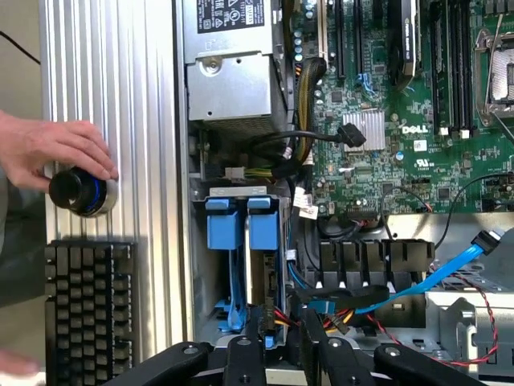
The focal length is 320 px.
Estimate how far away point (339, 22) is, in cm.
35.3
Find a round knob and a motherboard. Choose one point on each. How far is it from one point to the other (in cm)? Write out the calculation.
Round knob: at (79, 192), depth: about 38.7 cm
Motherboard: at (407, 78), depth: about 29.2 cm
Gap in the image plane: about 37.4 cm
Depth gap = 38.7 - 29.2 = 9.5 cm
Distance = sqrt(gap in the image plane^2 + depth gap^2) = sqrt(37.4^2 + 9.5^2) = 38.6 cm
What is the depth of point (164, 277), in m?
0.425
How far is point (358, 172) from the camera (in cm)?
35.9
